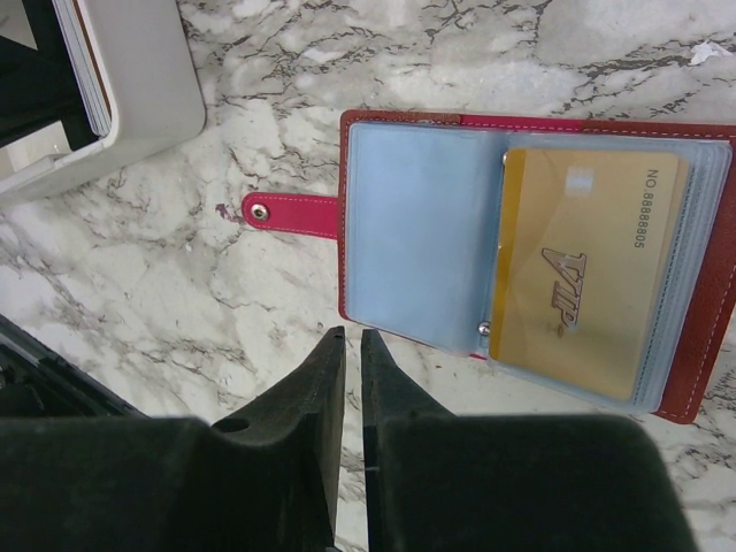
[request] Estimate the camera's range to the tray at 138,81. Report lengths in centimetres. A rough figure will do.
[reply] 22 cm.
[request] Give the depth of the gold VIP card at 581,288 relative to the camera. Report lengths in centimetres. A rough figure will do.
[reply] 16 cm.
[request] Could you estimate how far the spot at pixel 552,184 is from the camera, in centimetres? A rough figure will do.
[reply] 16 cm.
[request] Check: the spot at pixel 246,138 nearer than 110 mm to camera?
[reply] No.
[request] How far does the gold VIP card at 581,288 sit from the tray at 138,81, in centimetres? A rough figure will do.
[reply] 22 cm.
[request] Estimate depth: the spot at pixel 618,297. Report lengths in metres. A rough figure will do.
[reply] 0.15 m.
